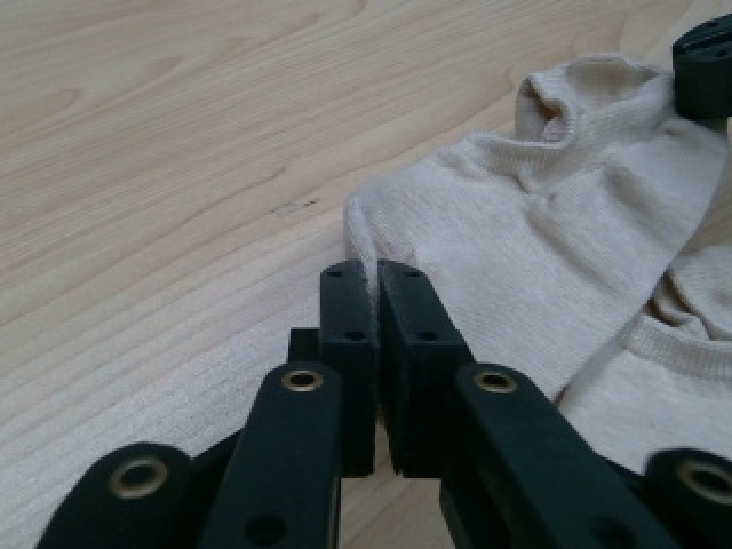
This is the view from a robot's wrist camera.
**Question:** Need to know the nearer one: the spot at (287, 271) or the spot at (188, 348).
Options: the spot at (188, 348) | the spot at (287, 271)
**Answer:** the spot at (188, 348)

**Question:** Need to know the nearer one: the spot at (726, 81) or the spot at (122, 81).
Options: the spot at (122, 81) | the spot at (726, 81)
**Answer:** the spot at (726, 81)

**Question:** Need to know the nearer one: the spot at (72, 426) or the spot at (488, 442).
Options: the spot at (488, 442) | the spot at (72, 426)
**Answer:** the spot at (488, 442)

**Question:** How far away does the spot at (225, 239) sit from the point where this was shot?
Options: 333mm | 654mm | 170mm
**Answer:** 170mm

**Question:** how far between the spot at (287, 271) and the spot at (72, 426)
Options: 21mm | 78mm | 40mm
**Answer:** 78mm

**Question:** Using depth, how far is the spot at (188, 348) from the spot at (122, 81)?
Options: 86mm | 51mm | 144mm | 242mm
**Answer:** 144mm

**Question:** Distance of the spot at (488, 442) relative to the spot at (726, 81)?
Options: 433mm | 95mm | 158mm | 261mm
**Answer:** 158mm

